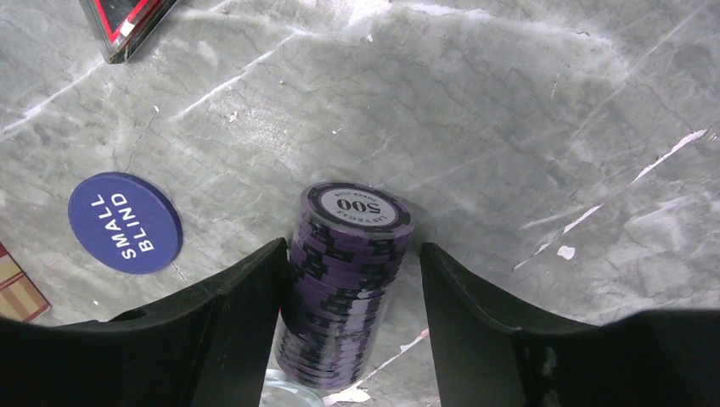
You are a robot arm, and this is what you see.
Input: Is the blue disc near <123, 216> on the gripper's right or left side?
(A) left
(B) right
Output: (A)
